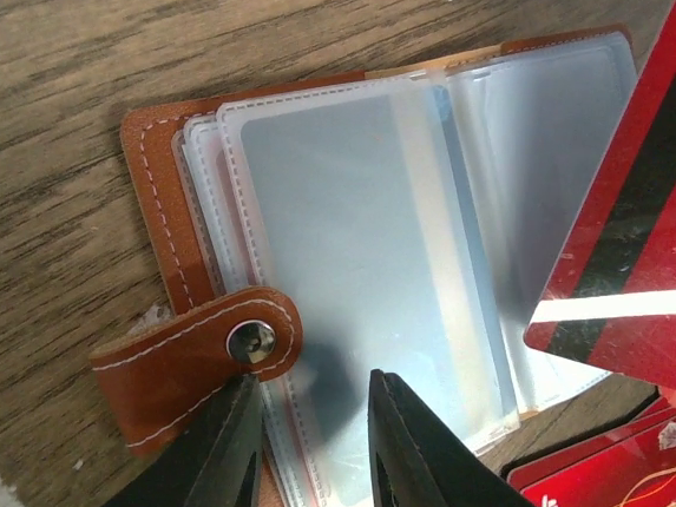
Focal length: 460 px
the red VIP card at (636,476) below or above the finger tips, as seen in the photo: Below.
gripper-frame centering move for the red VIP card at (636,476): 11 cm right; 7 cm down.
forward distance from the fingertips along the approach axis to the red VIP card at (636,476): 4 cm.
